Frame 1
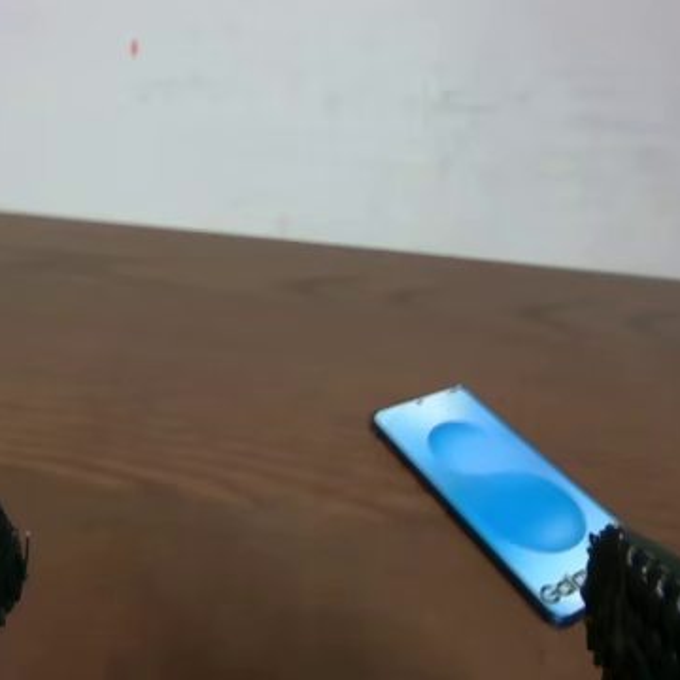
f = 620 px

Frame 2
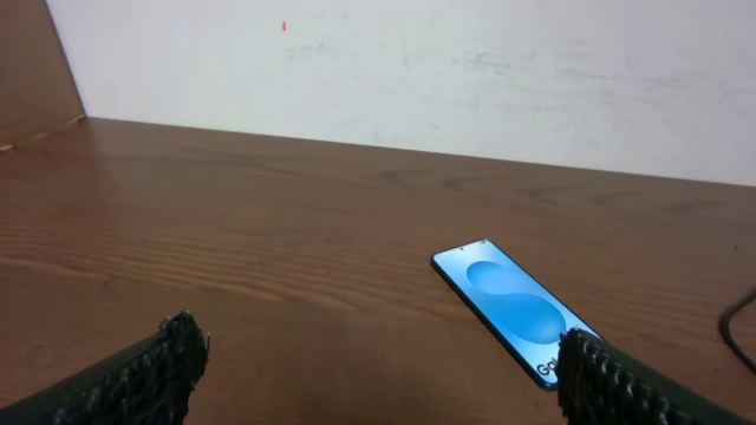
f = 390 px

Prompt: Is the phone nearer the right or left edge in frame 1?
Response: right

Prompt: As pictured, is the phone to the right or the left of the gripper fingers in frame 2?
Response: right

